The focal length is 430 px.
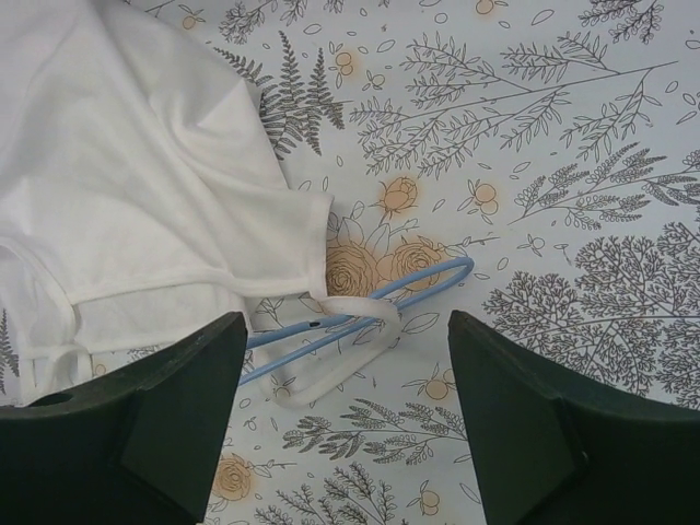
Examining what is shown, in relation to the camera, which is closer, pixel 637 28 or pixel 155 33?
pixel 637 28

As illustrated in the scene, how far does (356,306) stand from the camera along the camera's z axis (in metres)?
0.200

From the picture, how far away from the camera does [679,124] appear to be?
201mm

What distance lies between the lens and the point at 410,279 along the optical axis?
0.760ft

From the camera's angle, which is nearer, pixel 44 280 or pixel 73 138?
pixel 73 138

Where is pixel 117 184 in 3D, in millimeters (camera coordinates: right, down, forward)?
(-152, -54, 278)

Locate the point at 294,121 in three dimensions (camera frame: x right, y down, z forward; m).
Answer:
(-0.032, -0.084, 0.249)

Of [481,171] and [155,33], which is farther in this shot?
[155,33]

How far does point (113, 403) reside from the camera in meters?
0.071

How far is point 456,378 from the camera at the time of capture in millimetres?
141

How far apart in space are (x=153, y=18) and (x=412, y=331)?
25.1 cm

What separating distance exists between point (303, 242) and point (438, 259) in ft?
0.236

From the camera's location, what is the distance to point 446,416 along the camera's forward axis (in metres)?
0.229

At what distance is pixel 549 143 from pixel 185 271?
0.220 meters

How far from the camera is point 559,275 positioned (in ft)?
0.704

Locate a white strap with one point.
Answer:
[377,314]

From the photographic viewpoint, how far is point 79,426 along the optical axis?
0.060m

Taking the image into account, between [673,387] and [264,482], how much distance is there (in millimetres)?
224
